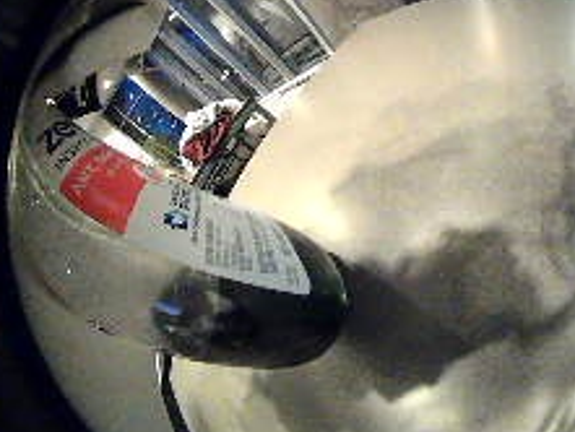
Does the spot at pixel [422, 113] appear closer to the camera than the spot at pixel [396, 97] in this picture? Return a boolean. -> True
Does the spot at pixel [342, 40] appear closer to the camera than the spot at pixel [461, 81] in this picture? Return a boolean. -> False
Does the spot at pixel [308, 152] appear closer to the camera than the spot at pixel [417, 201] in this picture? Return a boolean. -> False
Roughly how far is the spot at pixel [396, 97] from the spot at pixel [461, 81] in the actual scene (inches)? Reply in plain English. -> I'd say 2.2 inches.
